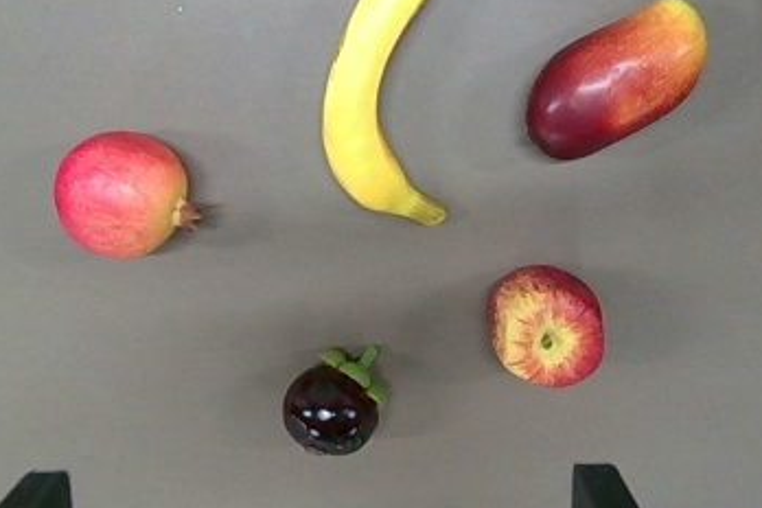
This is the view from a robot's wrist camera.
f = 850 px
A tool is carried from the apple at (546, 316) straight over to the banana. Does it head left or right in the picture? Left
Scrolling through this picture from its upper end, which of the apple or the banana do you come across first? The banana
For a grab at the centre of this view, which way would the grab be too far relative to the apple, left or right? Left
